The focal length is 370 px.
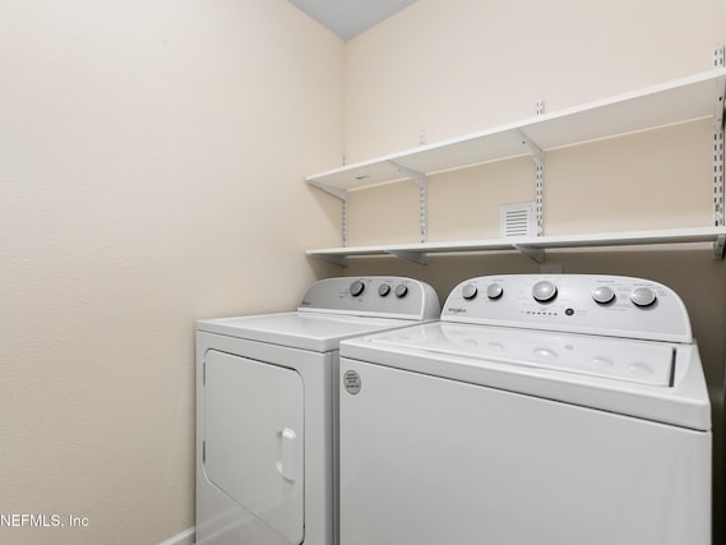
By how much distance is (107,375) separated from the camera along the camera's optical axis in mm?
1237

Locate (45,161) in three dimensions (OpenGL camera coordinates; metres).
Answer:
(-0.97, 0.34, -1.12)

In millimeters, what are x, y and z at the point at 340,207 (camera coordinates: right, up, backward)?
(-136, 382, -2180)

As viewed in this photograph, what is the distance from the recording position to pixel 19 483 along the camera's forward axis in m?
1.07

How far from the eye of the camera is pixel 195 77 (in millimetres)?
1501

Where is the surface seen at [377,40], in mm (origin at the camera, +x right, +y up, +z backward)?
(77, 1300, -2082)

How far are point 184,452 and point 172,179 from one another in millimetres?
1060

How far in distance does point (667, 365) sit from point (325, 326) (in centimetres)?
95

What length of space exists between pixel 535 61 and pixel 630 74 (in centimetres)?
36

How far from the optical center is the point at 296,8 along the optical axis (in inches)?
75.9

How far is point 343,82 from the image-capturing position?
2.23 metres

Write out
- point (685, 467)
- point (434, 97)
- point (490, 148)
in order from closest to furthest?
point (685, 467)
point (490, 148)
point (434, 97)

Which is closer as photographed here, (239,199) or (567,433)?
(567,433)

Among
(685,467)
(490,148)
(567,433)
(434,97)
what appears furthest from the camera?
(434,97)

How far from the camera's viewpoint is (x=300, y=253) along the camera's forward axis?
193 cm

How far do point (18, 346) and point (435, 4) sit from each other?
2.20 m

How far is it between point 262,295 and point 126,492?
0.87 meters

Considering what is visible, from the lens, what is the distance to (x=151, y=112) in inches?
53.7

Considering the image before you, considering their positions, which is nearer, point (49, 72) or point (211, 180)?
point (49, 72)

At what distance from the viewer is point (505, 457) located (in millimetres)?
694

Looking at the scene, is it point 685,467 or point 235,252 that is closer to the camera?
point 685,467

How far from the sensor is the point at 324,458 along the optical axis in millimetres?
984

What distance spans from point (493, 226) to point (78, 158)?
1.57 m
